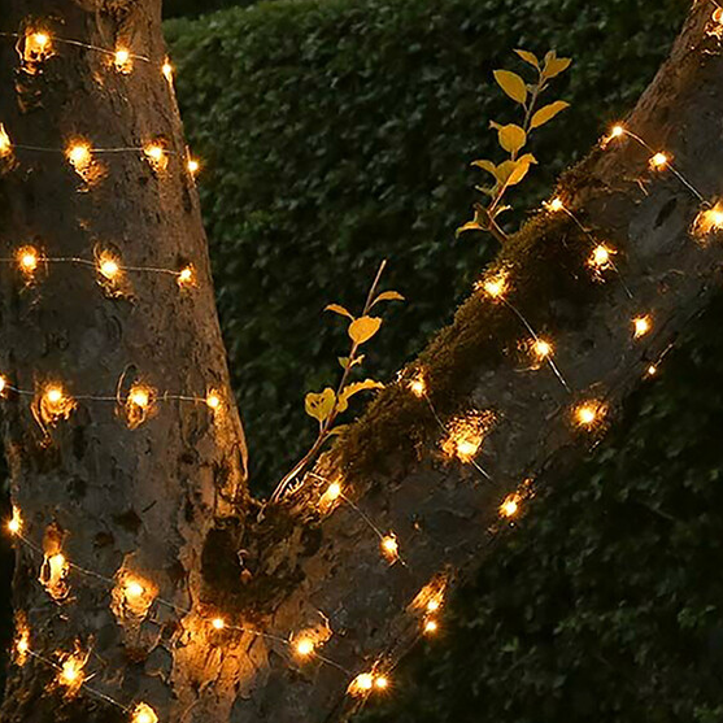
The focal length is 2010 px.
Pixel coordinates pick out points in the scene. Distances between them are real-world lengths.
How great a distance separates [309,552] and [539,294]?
0.54 meters

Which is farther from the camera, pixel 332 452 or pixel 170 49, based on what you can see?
pixel 170 49

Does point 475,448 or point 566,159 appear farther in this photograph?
point 566,159

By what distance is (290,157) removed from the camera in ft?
19.9

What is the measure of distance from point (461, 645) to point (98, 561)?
264 centimetres

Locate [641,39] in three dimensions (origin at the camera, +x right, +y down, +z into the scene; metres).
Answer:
(0.73, -0.83, 5.16)

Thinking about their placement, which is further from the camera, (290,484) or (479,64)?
(479,64)

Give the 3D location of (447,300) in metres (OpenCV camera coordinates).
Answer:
(0.24, -0.17, 5.59)

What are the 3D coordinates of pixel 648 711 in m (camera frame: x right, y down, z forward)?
(0.73, 0.89, 5.17)

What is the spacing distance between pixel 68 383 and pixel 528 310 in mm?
721

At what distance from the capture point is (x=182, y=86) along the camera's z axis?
6.49m

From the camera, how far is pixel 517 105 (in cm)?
560

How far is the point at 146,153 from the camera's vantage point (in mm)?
3191

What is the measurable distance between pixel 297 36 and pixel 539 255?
10.2 ft

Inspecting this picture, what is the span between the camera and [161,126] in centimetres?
323

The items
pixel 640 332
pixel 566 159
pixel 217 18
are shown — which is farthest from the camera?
pixel 217 18

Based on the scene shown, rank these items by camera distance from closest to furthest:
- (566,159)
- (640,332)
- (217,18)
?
(640,332) < (566,159) < (217,18)

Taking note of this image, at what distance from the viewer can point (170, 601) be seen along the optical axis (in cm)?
312

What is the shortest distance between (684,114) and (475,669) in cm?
279

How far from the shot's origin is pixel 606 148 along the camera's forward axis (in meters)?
3.18

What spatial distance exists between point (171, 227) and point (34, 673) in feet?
2.39

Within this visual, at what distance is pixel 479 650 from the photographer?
556 centimetres

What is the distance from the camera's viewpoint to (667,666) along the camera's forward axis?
513cm
